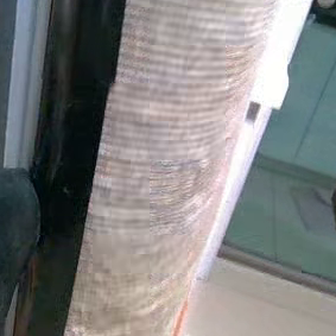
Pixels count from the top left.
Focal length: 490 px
I'd like the distance from the camera to point <96, 53>. I need it in millimeters. No need to be exact. Number only.
Answer: 79
What is the depth value of the cloth at <173, 94>? I need it in millimeters. No need to be exact. Number only.
Answer: 85
How much distance separates the camera from point <45, 172>? I need it in millimeters. No need to be exact. Number only.
Answer: 88
